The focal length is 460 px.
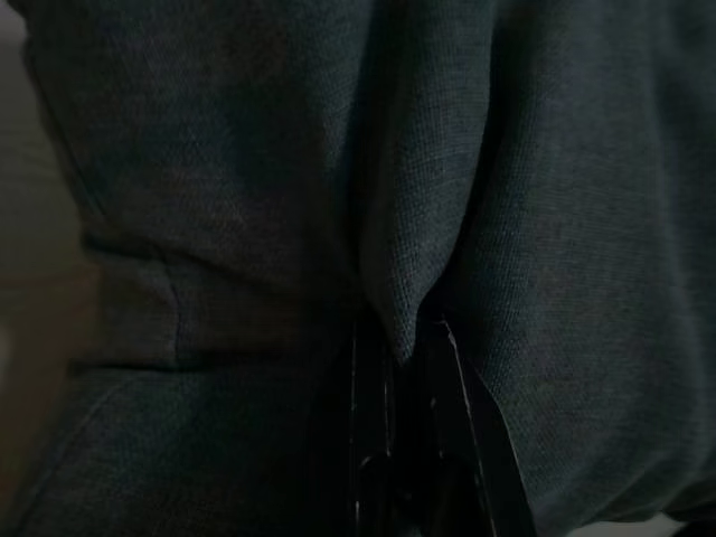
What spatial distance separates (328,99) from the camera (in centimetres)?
8.1

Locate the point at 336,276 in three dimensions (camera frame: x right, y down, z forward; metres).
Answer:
(-0.005, 0.002, 0.093)

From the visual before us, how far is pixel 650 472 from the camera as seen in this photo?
0.366 feet

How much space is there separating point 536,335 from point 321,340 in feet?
0.14

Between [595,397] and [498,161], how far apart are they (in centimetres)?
5.5

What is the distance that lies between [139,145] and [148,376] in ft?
0.15

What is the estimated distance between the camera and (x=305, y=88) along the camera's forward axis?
80 mm

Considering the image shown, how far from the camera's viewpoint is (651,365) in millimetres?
105

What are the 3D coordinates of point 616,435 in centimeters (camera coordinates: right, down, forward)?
(5.8, 3.8, 10.3)

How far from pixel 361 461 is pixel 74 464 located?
2.10 inches

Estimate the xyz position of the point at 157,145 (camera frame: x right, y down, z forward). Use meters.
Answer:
(-0.037, -0.022, 0.084)

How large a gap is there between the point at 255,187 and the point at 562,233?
0.198ft

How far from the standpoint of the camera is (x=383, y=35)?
8.1cm

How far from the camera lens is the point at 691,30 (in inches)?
4.93

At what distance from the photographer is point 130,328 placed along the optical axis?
95 mm

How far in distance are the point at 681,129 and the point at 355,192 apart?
96 millimetres

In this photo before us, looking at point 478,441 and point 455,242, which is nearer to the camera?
point 478,441

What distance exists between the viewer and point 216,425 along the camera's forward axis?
0.291 ft

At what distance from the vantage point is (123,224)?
0.09 metres

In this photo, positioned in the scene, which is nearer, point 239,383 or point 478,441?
point 478,441
